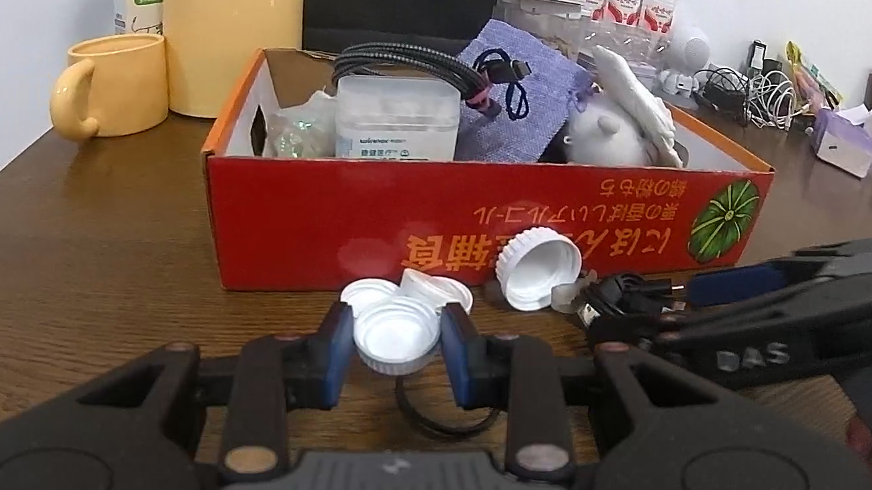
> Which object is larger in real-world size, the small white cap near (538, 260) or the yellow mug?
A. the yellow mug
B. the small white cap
A. the yellow mug
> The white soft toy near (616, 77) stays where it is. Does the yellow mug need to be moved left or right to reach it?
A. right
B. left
A. right
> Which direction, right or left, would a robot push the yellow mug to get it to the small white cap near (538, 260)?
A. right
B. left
A. right
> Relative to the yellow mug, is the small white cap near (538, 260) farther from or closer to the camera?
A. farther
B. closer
B. closer
